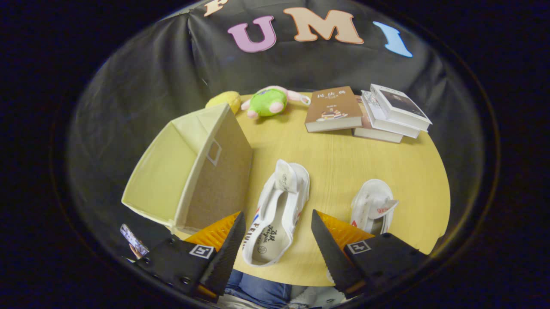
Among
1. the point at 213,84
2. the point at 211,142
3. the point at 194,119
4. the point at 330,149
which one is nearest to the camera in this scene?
the point at 211,142

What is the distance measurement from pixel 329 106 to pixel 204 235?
46.0cm

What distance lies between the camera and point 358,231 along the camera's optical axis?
85 millimetres

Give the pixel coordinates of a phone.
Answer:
(134, 240)

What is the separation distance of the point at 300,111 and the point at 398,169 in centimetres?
39.8

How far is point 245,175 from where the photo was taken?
12.21 inches

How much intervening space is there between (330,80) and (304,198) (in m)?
0.769

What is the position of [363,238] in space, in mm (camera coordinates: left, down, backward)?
(-62, 67, -73)

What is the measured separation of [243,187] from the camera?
293mm

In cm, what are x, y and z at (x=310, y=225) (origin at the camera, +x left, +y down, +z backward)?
(-5.9, 14.2, -23.7)

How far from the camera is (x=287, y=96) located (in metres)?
0.456

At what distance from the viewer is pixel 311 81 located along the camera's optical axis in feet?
2.284

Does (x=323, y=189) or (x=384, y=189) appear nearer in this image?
(x=384, y=189)

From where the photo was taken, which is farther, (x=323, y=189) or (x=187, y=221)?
(x=323, y=189)

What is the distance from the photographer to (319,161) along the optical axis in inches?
13.04

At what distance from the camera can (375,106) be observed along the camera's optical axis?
0.351 metres

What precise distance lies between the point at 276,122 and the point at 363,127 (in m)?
0.283

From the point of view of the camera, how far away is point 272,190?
234 mm
